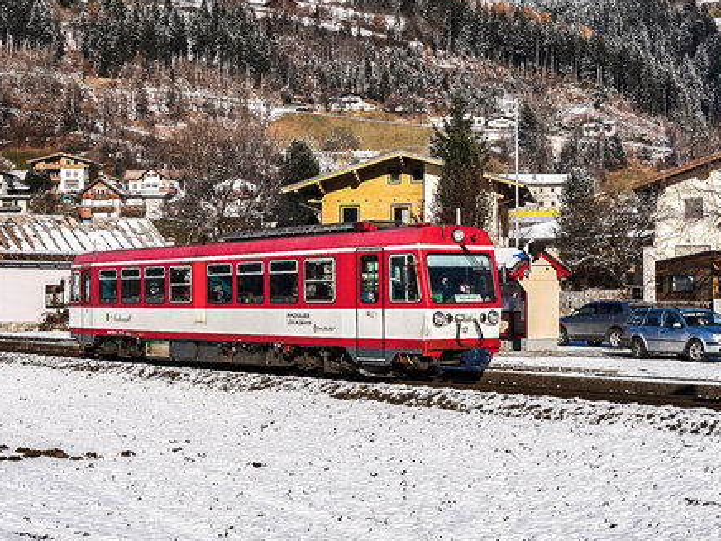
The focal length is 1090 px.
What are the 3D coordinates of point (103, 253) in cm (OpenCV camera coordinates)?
(-880, -55, 3665)

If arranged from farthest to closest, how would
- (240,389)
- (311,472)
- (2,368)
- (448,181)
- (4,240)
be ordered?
(448,181)
(4,240)
(2,368)
(240,389)
(311,472)

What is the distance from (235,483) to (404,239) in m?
10.2

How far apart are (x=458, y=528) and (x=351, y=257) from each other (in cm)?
1299

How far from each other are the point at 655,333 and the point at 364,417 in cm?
1754

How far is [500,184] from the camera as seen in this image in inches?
3100

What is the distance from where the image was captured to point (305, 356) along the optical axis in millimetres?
27067

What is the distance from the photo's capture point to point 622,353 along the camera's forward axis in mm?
36828

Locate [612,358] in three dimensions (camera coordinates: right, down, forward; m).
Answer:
(7.88, 2.76, 34.75)

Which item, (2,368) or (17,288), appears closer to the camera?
(2,368)

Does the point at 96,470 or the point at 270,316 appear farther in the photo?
the point at 270,316

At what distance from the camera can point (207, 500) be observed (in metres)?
14.6

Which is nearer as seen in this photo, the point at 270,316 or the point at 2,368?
the point at 270,316

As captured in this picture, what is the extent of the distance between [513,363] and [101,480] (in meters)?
19.1

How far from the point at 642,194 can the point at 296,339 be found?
1801 inches

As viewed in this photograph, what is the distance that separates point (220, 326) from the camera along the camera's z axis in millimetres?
29641

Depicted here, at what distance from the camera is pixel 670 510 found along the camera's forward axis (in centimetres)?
1336

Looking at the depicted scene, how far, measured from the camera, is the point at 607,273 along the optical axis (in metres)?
66.8

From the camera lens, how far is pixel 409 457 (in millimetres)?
16887

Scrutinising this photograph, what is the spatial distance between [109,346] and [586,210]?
39299 mm

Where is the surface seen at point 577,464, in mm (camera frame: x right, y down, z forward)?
(3104, 2783, 15879)

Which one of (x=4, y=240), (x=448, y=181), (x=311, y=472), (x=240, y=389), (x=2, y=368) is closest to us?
(x=311, y=472)

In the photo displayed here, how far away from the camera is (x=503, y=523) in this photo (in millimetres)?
13109
